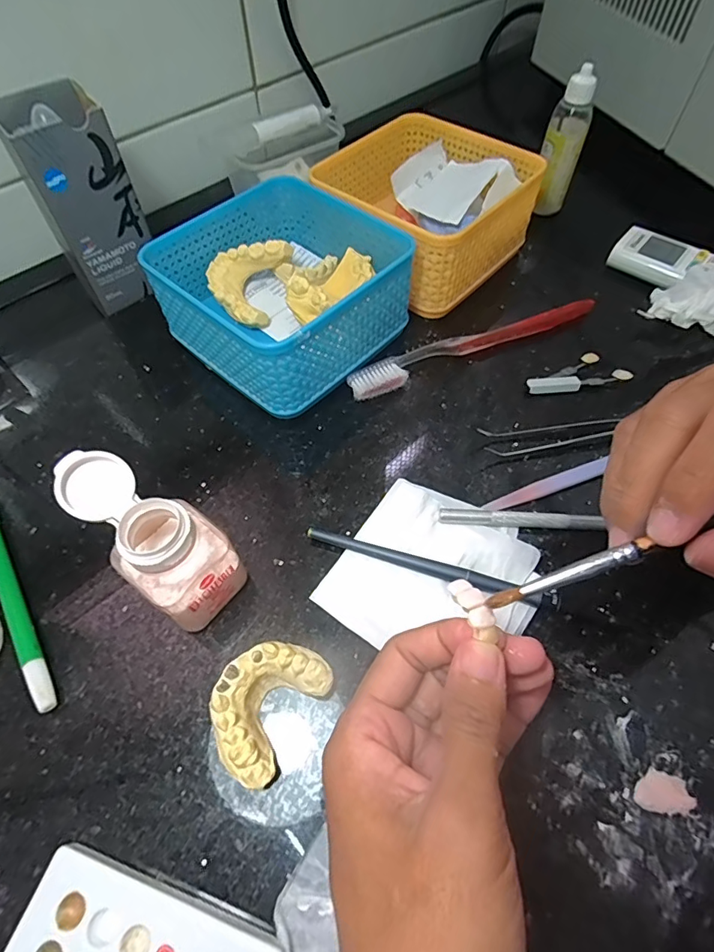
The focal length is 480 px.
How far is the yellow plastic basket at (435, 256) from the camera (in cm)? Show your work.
Opposite edges: (388, 122), (502, 267)
Physical size parallel to the image plane ≈ 14.2 cm
Size in pixels = √((502 - 388)² + (267 - 122)²) = 184 px
Distance = focal length · physical size / size in pixels = 480 · 14.2 / 184 = 37.0 cm
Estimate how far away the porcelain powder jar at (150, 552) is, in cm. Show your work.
Opposite edges: (62, 458), (228, 604)
Physical size parallel to the image plane ≈ 10.1 cm
Size in pixels = √((228 - 62)² + (604 - 458)²) = 221 px
Distance = focal length · physical size / size in pixels = 480 · 10.1 / 221 = 21.9 cm
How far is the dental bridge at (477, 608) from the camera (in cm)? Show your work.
Opposite edges: (458, 580), (496, 644)
Physical size parallel to the image plane ≈ 2.7 cm
Size in pixels = √((496 - 458)² + (644 - 580)²) = 74 px
Distance = focal length · physical size / size in pixels = 480 · 2.7 / 74 = 17.5 cm
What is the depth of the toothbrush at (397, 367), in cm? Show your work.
Opposite edges: (352, 390), (590, 299)
Physical size parallel to the image plane ≈ 17.5 cm
Size in pixels = √((590 - 352)² + (390 - 299)²) = 255 px
Distance = focal length · physical size / size in pixels = 480 · 17.5 / 255 = 32.9 cm
